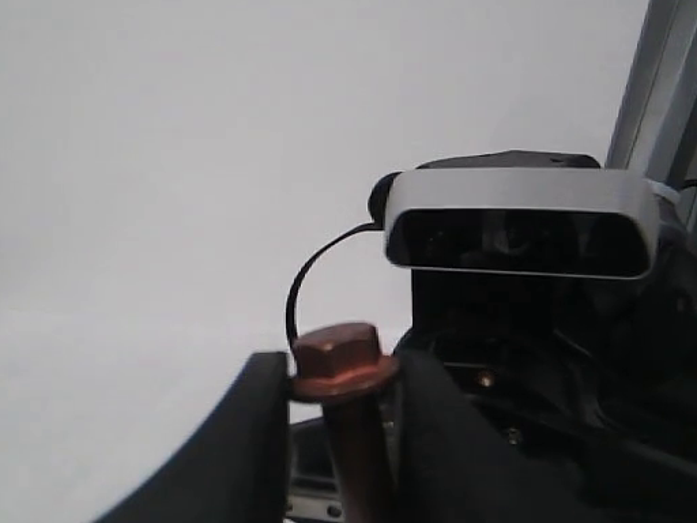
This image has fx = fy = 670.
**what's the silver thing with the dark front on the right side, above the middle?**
It looks like a camera module with a silver housing and a dark glossy front.

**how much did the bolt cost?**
I can't tell the bolt's price from a photo.

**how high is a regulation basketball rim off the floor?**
A regulation basketball rim is 10 feet (about 3.05 m) above the floor.

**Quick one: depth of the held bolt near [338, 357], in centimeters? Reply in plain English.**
It's 10.9 cm away.

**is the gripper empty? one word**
No

